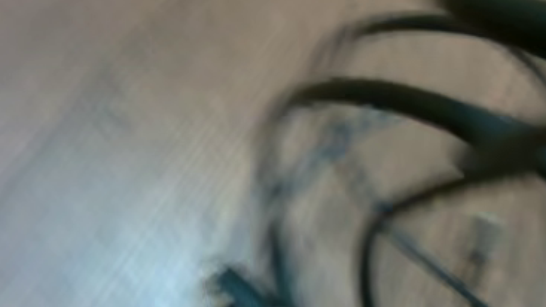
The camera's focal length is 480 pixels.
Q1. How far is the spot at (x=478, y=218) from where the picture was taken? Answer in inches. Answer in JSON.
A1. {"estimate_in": 12}

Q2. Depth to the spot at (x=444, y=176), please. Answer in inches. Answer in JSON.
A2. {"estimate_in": 12}

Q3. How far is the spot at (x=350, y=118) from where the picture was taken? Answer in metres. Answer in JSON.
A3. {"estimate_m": 0.31}

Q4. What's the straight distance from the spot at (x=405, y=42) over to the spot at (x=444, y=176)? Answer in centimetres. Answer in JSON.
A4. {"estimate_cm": 11}

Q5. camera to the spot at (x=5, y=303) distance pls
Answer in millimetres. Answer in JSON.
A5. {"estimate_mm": 236}

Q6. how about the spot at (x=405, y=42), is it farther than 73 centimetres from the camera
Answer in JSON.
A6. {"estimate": false}

